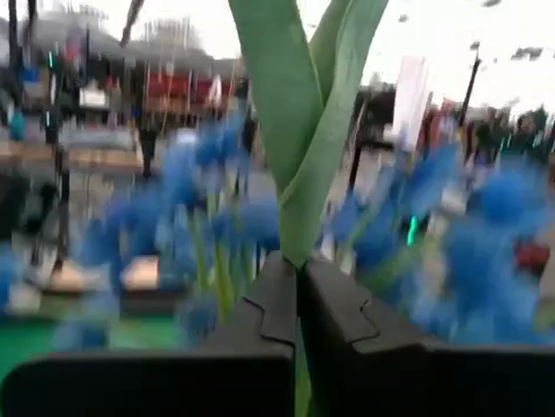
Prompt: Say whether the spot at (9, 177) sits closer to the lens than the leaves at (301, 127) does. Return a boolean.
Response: False

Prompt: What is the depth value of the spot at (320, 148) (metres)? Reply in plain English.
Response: The spot at (320, 148) appears at a camera distance of 0.10 m.

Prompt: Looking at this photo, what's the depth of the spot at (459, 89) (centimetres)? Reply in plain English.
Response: Looking through the camera, the spot at (459, 89) is about 385 cm away.

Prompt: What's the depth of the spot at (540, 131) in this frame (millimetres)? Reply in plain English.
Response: The spot at (540, 131) lies at roughly 3494 mm from the camera.

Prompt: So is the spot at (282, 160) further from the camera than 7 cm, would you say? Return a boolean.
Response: True

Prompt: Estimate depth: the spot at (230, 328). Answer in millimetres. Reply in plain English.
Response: The estimated depth of the spot at (230, 328) from the camera is 63 mm.

